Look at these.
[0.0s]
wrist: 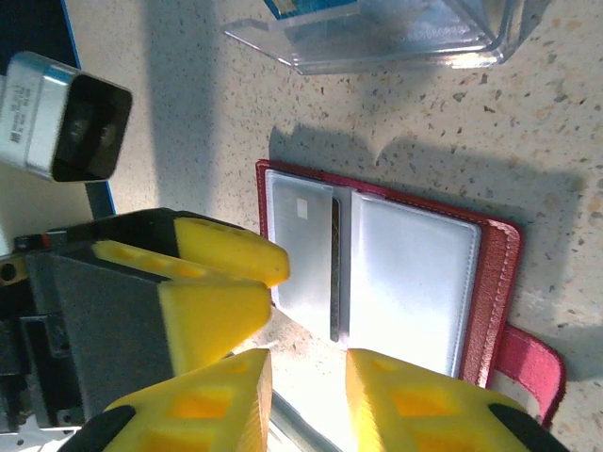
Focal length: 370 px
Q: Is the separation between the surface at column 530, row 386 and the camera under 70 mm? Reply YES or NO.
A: NO.
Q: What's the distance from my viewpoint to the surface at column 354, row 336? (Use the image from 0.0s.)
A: 196 mm from the camera.
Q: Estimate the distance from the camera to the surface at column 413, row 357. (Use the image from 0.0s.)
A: It's about 168 mm away.
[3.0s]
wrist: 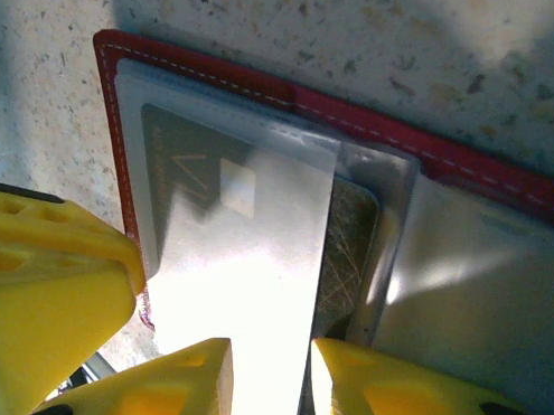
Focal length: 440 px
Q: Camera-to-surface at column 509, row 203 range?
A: I'd say 58 mm.
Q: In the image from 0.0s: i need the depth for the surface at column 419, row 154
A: Its depth is about 149 mm.
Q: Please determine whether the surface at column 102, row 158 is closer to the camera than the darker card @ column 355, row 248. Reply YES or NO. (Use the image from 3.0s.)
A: NO.
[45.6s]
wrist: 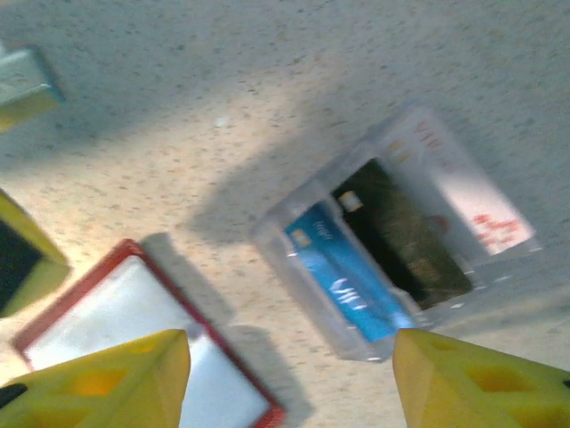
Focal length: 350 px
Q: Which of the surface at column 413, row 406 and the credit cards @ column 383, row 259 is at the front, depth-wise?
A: Pretty sure it's the surface at column 413, row 406.
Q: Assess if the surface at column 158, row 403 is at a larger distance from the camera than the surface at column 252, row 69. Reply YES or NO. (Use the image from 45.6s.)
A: NO.
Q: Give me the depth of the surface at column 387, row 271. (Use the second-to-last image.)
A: The surface at column 387, row 271 sits about 72 mm away.
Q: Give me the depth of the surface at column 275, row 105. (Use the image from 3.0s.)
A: Estimated at 78 mm.
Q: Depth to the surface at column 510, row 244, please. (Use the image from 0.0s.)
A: Looks like 123 mm.
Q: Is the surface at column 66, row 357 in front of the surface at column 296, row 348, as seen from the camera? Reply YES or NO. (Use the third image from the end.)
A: YES.
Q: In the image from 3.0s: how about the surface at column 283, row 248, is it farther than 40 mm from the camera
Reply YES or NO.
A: YES.
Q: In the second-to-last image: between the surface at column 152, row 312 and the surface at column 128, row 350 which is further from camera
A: The surface at column 128, row 350 is more distant.
